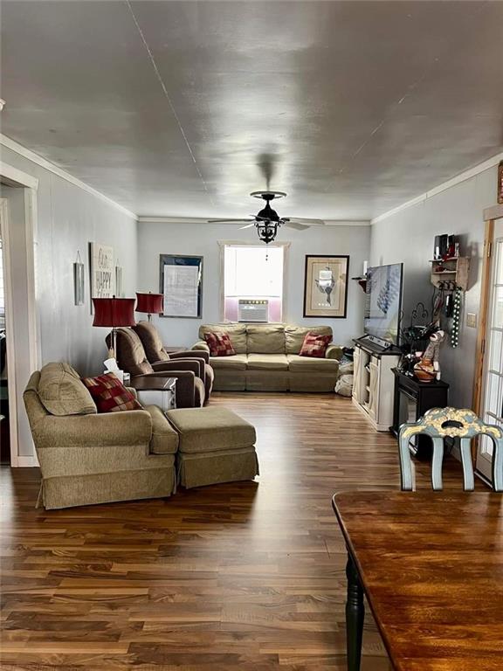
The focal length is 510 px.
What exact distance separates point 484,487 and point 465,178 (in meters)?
2.59

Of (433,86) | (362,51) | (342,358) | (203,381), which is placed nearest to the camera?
(362,51)

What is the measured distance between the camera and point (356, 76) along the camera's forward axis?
239 centimetres

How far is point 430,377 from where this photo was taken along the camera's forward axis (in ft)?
15.1

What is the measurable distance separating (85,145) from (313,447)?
324cm

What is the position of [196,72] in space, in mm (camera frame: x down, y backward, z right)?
(-1225, -2365, -258)

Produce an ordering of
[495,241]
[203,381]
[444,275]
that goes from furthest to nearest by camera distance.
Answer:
[203,381]
[444,275]
[495,241]

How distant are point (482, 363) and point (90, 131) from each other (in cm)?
340

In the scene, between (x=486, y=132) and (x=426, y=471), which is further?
(x=426, y=471)

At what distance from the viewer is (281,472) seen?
4.16m

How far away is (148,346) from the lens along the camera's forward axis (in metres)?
6.13

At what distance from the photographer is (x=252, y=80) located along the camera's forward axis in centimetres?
246

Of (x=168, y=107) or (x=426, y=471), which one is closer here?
(x=168, y=107)

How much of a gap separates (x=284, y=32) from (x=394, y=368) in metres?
3.97

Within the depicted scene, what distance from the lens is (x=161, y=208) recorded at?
6977 millimetres

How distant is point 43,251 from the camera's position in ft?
13.8

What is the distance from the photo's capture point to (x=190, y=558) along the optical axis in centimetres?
283

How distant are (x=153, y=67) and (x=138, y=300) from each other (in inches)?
172

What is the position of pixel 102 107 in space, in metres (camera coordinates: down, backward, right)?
(-1.29, -2.89, -0.85)

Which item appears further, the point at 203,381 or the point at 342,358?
the point at 342,358

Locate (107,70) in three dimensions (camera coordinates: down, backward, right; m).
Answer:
(-1.23, -2.37, -0.67)

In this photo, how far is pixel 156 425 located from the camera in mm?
3680

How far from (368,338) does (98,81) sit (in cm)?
498
